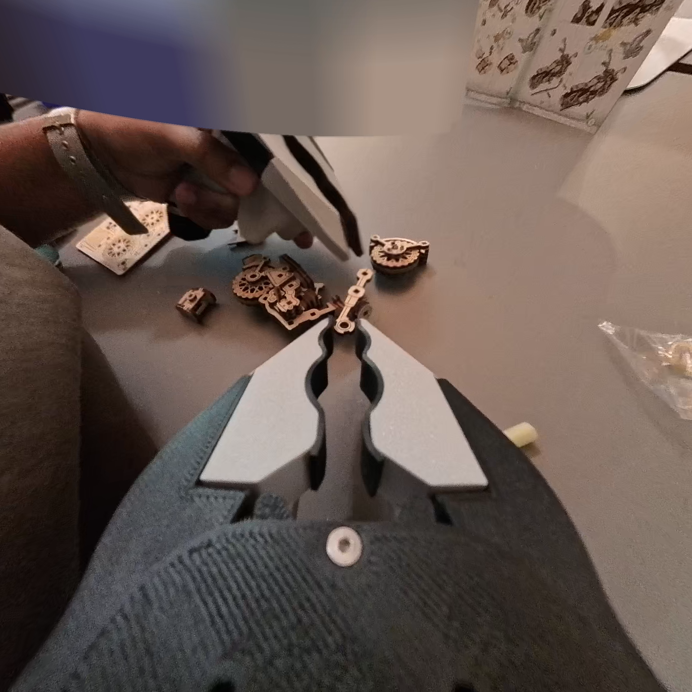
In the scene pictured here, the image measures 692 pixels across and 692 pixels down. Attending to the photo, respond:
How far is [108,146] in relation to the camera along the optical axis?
18.6 cm

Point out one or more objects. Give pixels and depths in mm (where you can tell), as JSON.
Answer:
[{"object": "small pale cylinder", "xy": [522, 434], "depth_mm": 147}, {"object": "main wooden gear assembly", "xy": [277, 296], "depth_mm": 189}, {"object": "clear plastic bag", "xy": [659, 359]}, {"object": "cut wooden sheet", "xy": [123, 239]}, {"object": "flat wooden link rod", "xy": [354, 296], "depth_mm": 159}, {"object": "grey table", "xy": [486, 243], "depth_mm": 220}]

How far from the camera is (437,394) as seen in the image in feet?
0.290

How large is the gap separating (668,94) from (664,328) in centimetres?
26.9

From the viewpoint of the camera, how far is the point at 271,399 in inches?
3.35

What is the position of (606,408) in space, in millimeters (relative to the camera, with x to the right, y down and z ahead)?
(138, 33, 154)

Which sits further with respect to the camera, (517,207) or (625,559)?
(517,207)

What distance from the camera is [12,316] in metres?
0.145

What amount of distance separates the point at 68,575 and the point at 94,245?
288 mm

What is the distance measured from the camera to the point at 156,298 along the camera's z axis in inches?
9.76

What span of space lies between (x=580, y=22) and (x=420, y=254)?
246 mm

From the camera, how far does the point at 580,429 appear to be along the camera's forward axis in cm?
15.2

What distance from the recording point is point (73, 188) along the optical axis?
0.660 ft

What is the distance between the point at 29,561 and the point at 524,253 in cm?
31.8

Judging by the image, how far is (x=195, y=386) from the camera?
0.658 feet

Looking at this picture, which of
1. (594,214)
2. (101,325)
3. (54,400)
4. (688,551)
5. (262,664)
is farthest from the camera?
(101,325)

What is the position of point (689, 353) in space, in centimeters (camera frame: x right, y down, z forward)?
(18.6, 0.4, 15.7)

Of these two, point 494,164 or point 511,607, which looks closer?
point 511,607
